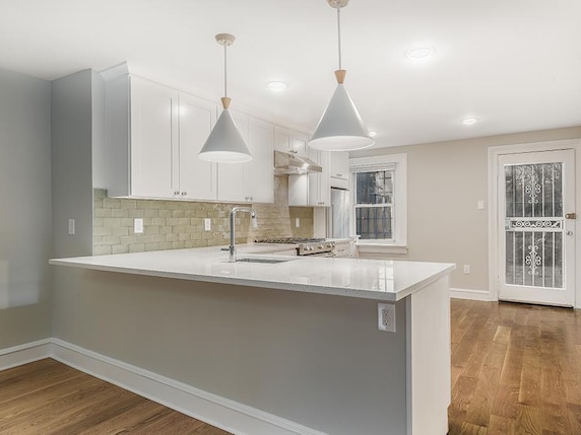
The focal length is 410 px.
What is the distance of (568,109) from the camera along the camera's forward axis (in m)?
4.14

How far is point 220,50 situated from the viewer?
2.72m

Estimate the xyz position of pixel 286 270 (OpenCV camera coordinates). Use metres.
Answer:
(-0.02, 0.27, 2.07)

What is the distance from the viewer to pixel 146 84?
10.1ft

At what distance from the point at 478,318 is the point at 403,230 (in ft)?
6.09

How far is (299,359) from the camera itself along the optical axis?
1.99 m

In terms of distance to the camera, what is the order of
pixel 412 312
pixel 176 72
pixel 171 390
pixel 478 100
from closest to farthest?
1. pixel 412 312
2. pixel 171 390
3. pixel 176 72
4. pixel 478 100

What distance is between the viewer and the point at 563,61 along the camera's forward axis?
290cm

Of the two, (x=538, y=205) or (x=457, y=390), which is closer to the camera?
(x=457, y=390)

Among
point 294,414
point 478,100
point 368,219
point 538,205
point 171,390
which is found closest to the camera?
point 294,414

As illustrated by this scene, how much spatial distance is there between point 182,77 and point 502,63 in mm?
2383

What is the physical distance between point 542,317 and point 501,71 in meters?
2.96

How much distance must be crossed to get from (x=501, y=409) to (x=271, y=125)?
127 inches

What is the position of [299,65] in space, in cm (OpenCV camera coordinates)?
(6, -111, 297)

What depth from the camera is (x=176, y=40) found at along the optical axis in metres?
2.56

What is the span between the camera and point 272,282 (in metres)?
1.71

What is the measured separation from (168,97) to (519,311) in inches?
180

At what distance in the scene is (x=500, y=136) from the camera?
537cm

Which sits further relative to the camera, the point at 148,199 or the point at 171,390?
the point at 148,199

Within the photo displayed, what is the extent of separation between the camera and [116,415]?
2339mm

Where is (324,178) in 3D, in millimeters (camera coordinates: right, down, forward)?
(437, -496, 5228)

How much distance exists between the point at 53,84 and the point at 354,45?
246 centimetres

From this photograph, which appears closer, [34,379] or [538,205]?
[34,379]
